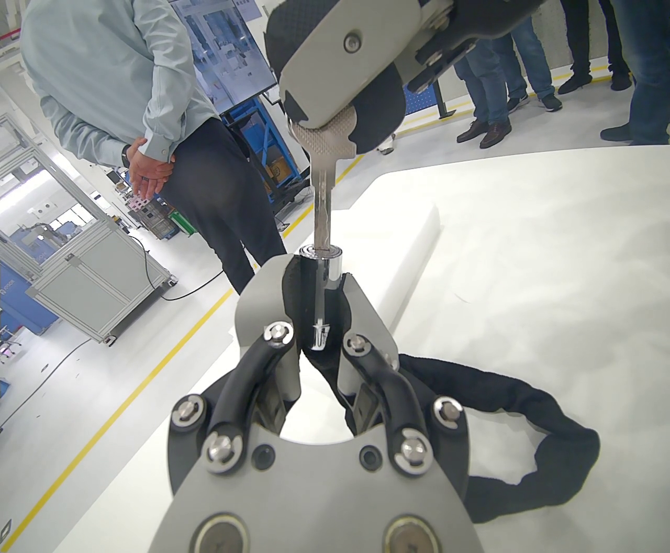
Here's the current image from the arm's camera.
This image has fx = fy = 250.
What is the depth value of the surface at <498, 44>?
It's 155.3 centimeters away.

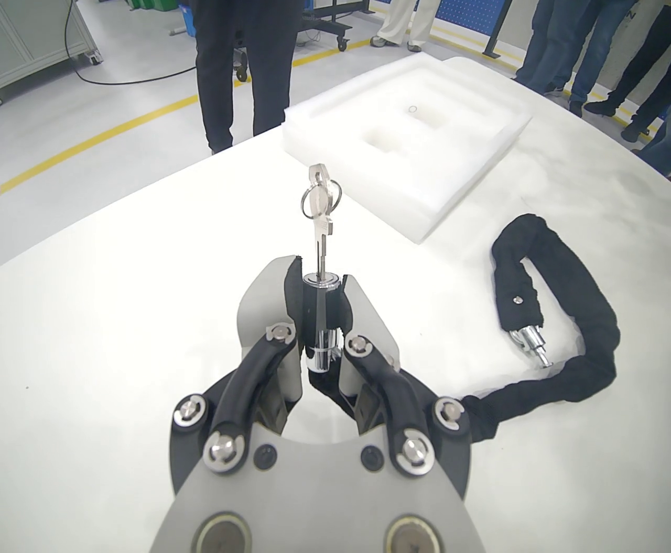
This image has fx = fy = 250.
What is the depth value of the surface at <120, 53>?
It's 200.3 centimeters away.

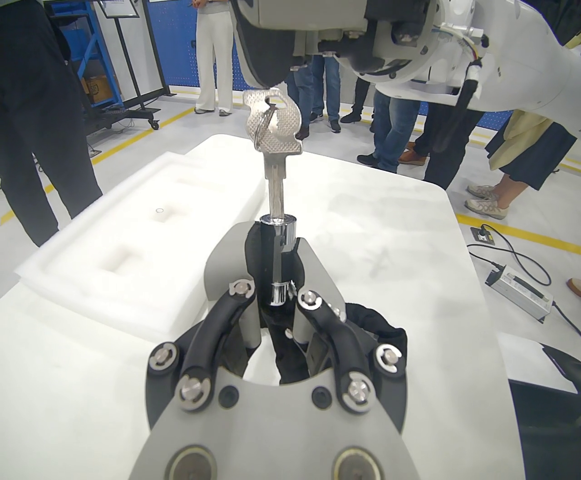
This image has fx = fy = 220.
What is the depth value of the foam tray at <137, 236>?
It's 28.0 centimeters away.

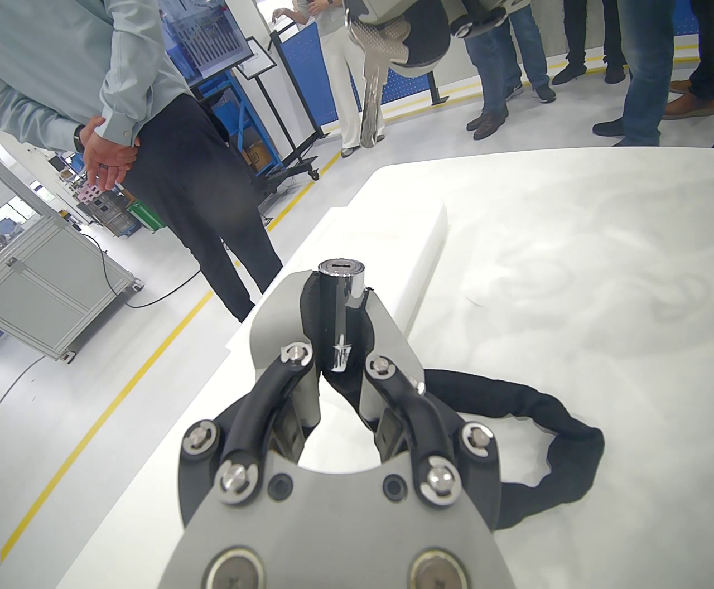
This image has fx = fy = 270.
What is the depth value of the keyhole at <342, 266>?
It's 11.9 centimeters away.

